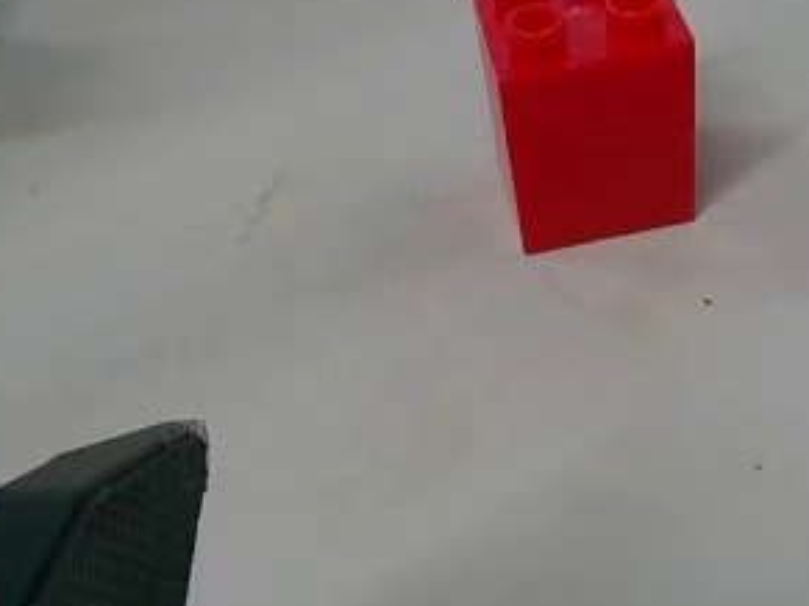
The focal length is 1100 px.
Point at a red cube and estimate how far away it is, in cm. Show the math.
Pixel: (590, 90)
Opposite edges: (496, 110), (697, 69)
Span in pixels = √((697 - 496)² + (110 - 69)²) = 205 px
True span ≈ 3.0 cm
Depth = focal length × true span / span in pixels = 1100 × 3.0 / 205 = 16.1 cm
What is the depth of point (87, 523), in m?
0.07
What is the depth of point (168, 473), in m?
0.09
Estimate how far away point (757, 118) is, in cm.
19.4
